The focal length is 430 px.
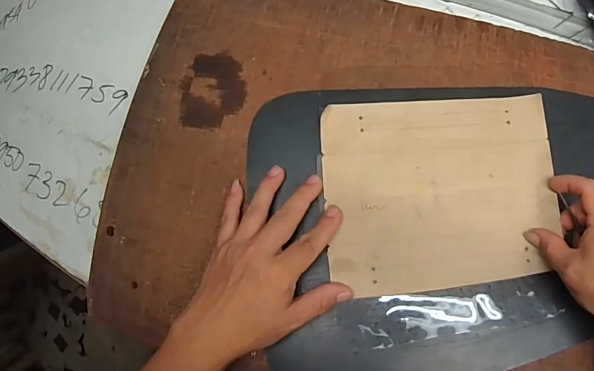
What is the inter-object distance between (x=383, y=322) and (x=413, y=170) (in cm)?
14.0

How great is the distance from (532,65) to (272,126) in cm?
27.9

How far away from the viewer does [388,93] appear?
396 mm

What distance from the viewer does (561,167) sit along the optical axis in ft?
1.165

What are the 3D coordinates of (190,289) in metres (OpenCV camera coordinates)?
(-0.103, 0.096, 0.379)

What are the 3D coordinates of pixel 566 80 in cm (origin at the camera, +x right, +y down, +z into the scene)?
(28.5, -11.0, 37.9)

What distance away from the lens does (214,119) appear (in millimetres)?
411

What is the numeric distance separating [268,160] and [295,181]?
0.033 m

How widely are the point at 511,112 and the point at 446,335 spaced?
22.2 centimetres

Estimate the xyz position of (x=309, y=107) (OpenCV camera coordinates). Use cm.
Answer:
(1.1, -7.3, 39.7)

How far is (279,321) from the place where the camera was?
31.7 centimetres

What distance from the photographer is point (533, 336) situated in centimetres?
33.2

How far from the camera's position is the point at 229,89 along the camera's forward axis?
16.29 inches

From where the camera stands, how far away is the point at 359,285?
36.2cm

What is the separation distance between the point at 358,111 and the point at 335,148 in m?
0.040

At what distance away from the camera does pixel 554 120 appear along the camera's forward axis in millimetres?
371

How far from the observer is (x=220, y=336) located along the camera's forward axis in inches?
12.17
